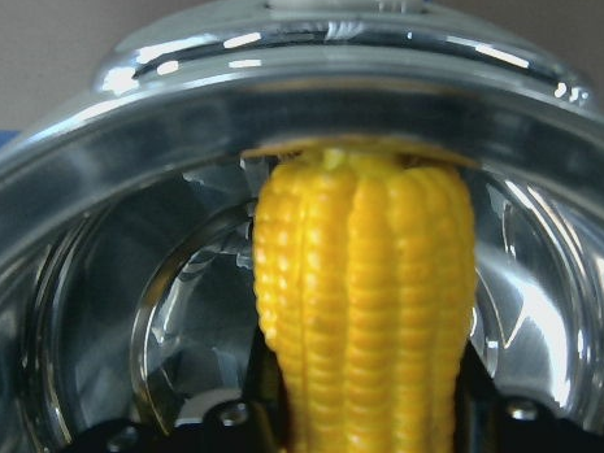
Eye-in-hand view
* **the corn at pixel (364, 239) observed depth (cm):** 12.0
